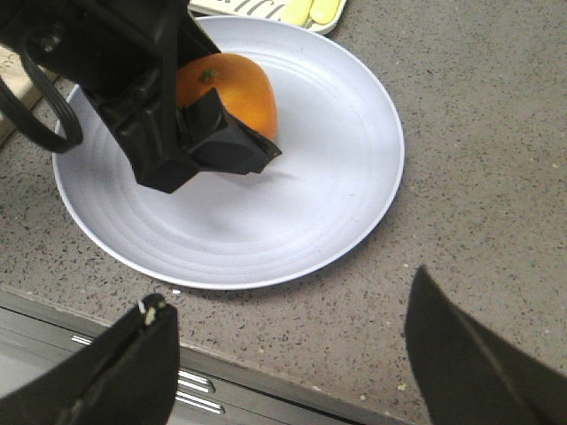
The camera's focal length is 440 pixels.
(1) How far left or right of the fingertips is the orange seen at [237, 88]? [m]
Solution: 0.030 to the left
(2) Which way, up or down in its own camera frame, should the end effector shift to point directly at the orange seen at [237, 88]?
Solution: up
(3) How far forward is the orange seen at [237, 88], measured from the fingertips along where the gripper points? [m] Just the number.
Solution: 0.176
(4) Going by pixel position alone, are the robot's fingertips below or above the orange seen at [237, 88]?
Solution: below
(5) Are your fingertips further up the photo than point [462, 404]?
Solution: yes
